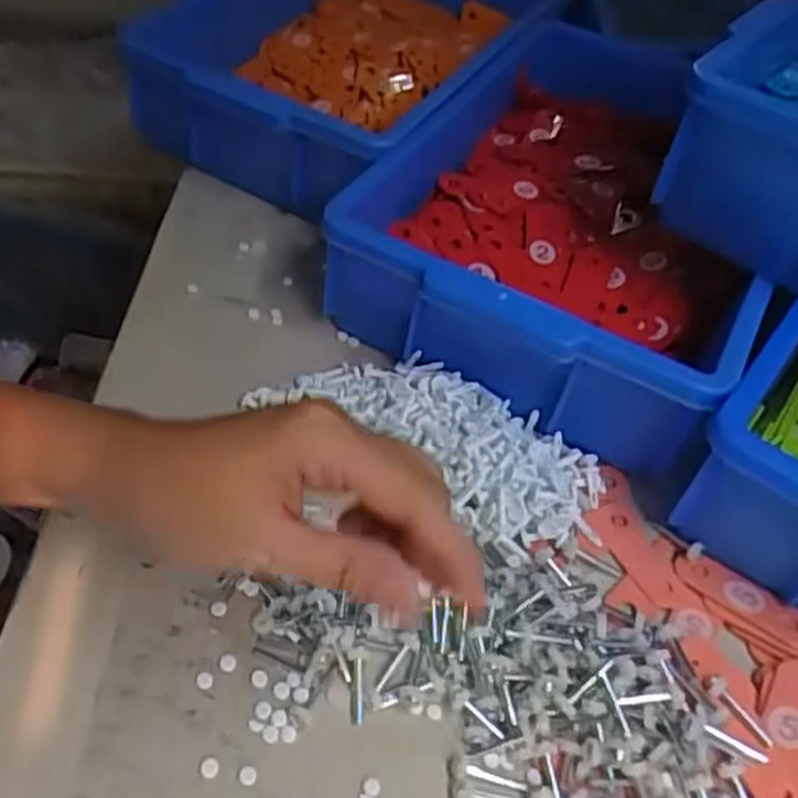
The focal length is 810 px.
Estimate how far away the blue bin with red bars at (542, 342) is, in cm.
56.9
